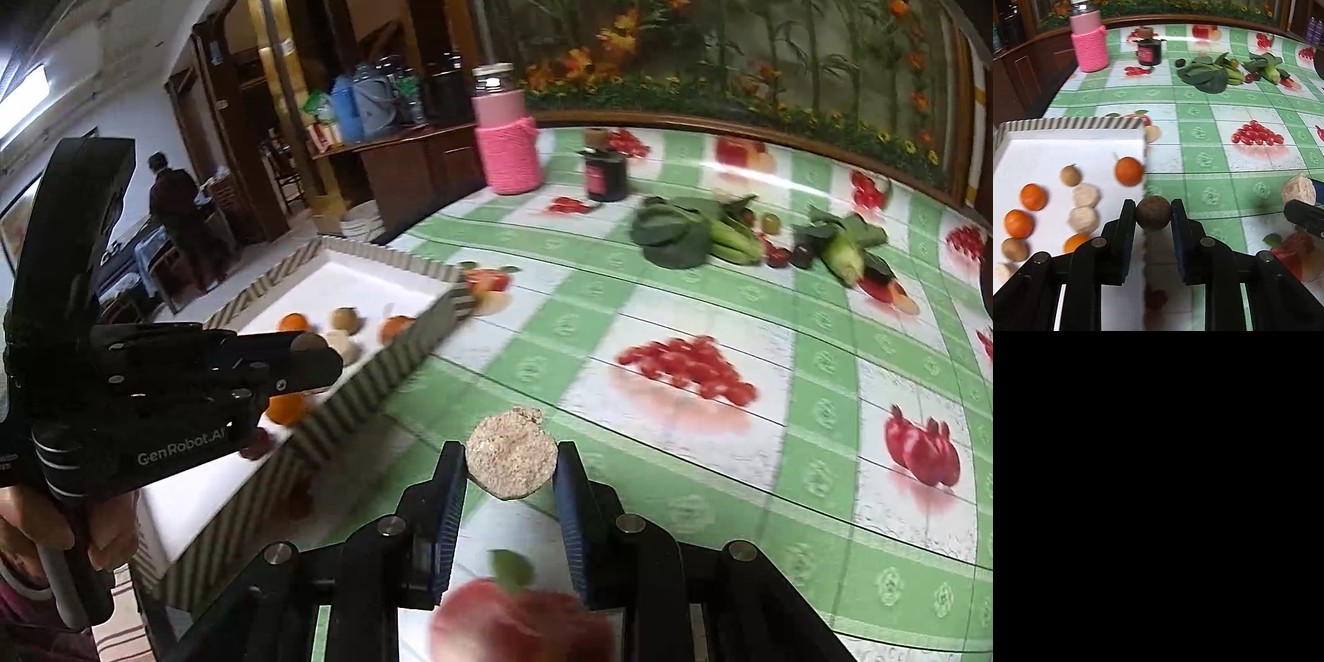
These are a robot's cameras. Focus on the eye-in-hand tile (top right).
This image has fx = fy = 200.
### Compare the depth of the white tray seen at 1044,150 and the dark jar seen at 1149,53. Which is farther?
The dark jar.

